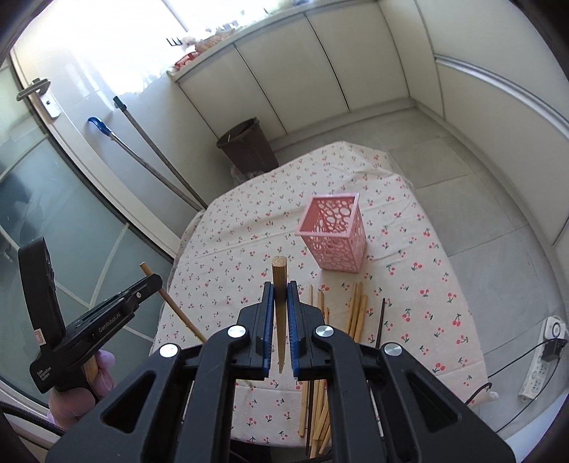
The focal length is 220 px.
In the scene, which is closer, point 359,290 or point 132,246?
point 359,290

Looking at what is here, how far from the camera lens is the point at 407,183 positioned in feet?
1.372

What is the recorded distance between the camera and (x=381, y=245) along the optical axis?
33.3cm

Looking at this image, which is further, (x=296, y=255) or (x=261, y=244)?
(x=261, y=244)

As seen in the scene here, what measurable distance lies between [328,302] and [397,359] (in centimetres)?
27.0

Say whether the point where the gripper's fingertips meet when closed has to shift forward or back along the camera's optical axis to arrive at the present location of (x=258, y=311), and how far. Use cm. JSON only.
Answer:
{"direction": "back", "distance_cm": 3.8}

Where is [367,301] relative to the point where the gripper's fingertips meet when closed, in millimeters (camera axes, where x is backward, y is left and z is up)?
(-161, -124, -58)

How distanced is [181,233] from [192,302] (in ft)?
1.345

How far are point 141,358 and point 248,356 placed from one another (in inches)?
20.81

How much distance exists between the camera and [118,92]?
1.849 feet

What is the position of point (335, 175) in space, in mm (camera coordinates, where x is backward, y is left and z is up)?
(-483, -127, 139)

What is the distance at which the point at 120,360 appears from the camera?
1.127 ft

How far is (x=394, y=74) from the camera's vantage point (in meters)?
0.846

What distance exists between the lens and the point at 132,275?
1.547ft

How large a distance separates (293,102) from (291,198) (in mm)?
853

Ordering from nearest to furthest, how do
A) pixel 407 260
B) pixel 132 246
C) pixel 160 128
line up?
pixel 407 260 → pixel 132 246 → pixel 160 128

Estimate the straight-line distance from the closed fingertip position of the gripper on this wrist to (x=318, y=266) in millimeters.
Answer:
246

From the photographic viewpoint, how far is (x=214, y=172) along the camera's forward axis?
1.133 meters

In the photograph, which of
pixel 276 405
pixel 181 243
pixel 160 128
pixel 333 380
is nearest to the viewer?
pixel 333 380

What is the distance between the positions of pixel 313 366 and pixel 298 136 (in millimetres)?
1336

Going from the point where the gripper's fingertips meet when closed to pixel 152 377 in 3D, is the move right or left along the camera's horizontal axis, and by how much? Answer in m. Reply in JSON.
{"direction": "left", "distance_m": 0.043}

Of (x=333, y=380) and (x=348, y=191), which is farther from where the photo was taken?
(x=348, y=191)

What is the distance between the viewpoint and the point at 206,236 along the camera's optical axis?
594 millimetres

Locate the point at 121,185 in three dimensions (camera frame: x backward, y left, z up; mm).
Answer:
(-477, 441, 138)

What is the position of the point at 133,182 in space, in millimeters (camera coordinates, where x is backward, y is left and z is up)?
(-622, 509, 182)

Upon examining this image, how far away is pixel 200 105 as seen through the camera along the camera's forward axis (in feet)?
3.463

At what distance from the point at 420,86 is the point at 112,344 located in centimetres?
152.3
